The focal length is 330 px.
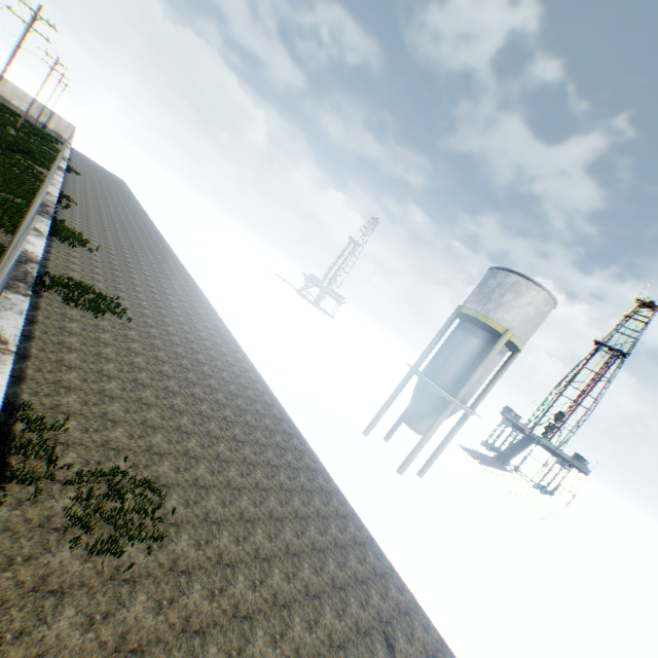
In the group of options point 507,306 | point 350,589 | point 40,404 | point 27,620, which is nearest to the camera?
point 27,620

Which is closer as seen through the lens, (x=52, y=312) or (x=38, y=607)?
(x=38, y=607)

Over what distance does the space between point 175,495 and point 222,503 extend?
122 centimetres

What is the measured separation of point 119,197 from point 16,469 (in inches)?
1905

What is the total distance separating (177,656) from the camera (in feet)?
16.2

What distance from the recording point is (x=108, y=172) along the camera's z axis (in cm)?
6556

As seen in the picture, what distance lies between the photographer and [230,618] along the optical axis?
19.3 feet

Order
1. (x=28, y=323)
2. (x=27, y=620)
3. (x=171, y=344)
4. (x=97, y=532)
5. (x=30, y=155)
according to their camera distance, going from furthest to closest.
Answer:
(x=30, y=155) → (x=171, y=344) → (x=28, y=323) → (x=97, y=532) → (x=27, y=620)

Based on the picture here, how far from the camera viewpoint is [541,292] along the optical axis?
17.4 metres

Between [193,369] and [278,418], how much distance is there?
4.15 m

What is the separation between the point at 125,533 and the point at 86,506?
85cm

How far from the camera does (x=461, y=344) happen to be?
1872 cm

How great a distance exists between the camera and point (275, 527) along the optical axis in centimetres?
855

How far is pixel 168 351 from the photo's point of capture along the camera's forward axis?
1353 cm

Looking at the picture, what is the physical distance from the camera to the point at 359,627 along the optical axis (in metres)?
7.48

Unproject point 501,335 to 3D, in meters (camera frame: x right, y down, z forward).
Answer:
(9.24, 0.36, 17.66)

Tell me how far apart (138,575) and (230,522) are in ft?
7.99

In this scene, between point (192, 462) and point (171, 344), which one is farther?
point (171, 344)

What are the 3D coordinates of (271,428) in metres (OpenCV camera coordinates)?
(-2.32, 4.03, 13.35)

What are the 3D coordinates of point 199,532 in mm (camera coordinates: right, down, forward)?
(-2762, 4347, 7043)

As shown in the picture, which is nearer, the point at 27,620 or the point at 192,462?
the point at 27,620

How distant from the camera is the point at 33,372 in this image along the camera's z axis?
800cm

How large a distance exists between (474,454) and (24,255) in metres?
44.1
